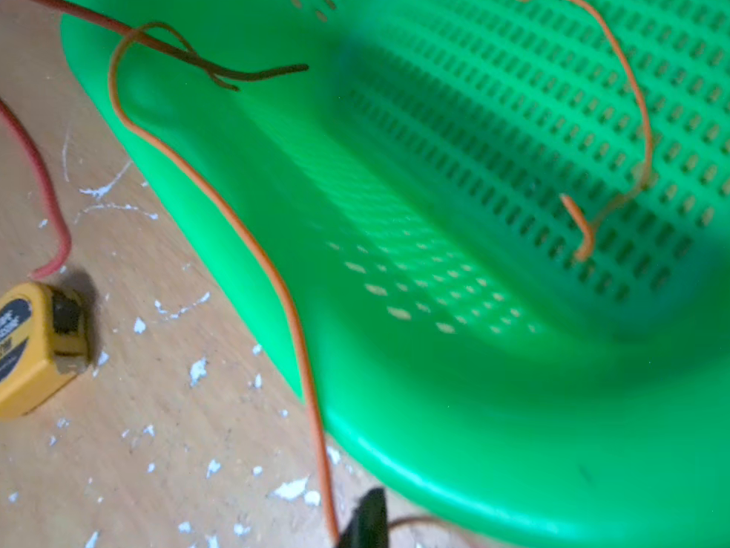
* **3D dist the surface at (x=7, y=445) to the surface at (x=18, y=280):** 3.7 inches
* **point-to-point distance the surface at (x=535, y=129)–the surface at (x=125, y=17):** 5.7 inches
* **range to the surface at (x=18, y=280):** 14.0 inches
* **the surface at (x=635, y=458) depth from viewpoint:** 2.2 inches
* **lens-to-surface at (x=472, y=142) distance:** 7.4 inches
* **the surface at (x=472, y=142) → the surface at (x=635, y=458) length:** 5.9 inches
